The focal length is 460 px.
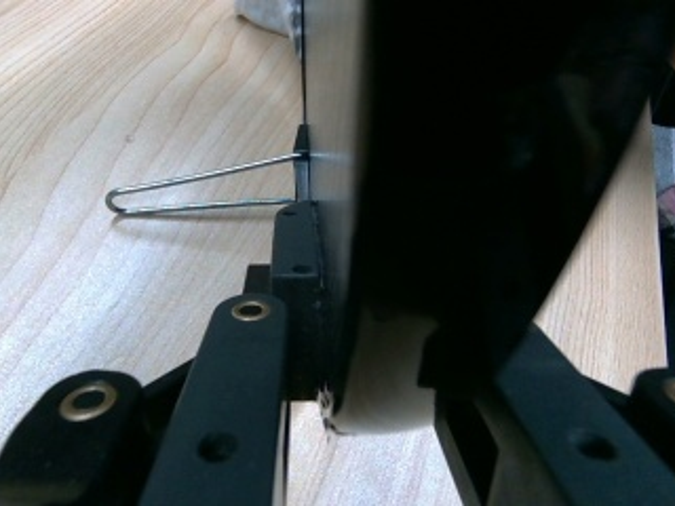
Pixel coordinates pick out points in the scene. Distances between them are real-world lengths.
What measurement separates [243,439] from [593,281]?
0.625ft

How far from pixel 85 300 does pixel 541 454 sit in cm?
14.0

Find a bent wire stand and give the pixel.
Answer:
(203,190)

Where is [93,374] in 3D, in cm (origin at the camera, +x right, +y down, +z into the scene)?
(-3.5, 1.7, 6.3)

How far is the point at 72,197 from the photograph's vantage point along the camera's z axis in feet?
0.540

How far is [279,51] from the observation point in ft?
0.787

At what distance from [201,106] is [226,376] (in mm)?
172

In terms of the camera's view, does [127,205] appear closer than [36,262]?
No

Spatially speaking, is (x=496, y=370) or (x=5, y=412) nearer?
(x=496, y=370)

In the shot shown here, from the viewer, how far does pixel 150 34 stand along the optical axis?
226 millimetres

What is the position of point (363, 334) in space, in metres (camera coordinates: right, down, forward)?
(0.003, 0.010, 0.060)

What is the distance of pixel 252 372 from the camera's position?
0.063 meters

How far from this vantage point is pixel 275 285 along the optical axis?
8.5 centimetres

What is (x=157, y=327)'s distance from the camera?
0.146m

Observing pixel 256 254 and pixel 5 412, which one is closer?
pixel 5 412

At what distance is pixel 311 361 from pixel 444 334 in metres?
0.031

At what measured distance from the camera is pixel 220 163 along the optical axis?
0.190 meters

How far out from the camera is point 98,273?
0.151 meters
